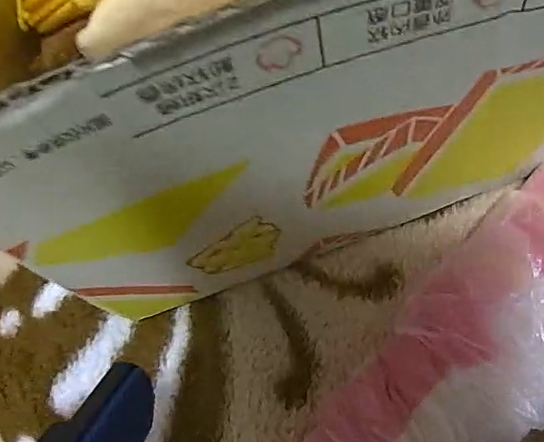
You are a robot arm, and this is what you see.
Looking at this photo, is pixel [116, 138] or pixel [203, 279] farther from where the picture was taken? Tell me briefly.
Comparing how far pixel [116, 138] and pixel [203, 279] are from the camera, the farther is pixel [203, 279].
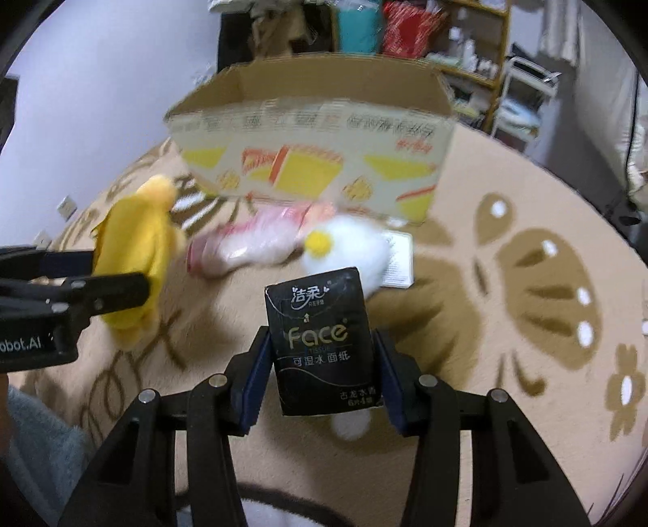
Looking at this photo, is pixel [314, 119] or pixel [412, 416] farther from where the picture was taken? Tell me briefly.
Comparing how far pixel [314, 119] and pixel [412, 416] are from the camera, the farther is pixel [314, 119].
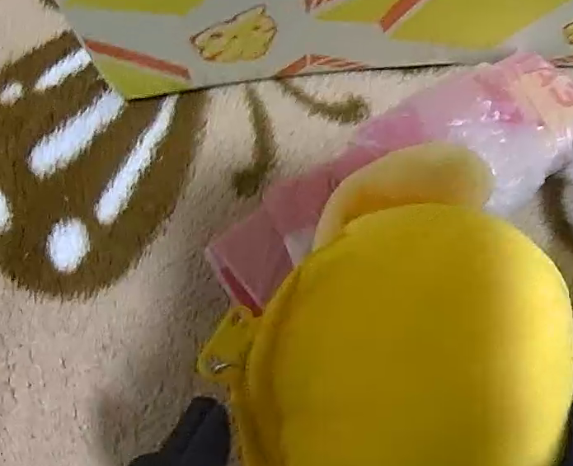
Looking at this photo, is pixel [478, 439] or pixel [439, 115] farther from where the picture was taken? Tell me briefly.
Comparing how far pixel [478, 439] and pixel [439, 115] are from the camera, the farther is pixel [439, 115].
